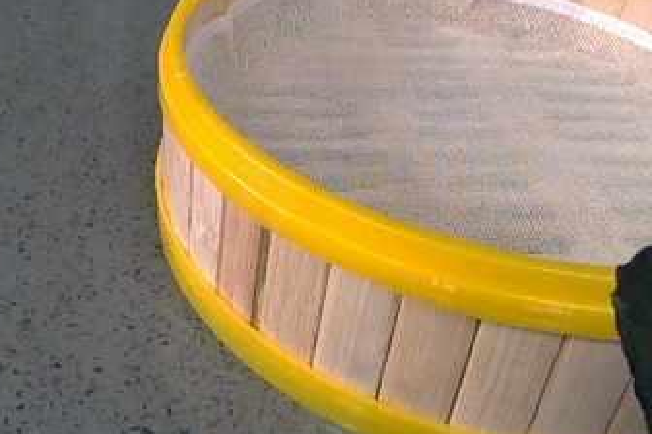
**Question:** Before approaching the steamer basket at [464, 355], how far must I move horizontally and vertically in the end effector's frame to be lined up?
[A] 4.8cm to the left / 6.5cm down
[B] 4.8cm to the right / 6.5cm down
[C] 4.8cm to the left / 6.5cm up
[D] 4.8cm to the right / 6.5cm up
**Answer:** [B]

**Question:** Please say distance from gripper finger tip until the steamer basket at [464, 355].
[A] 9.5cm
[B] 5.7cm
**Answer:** [A]

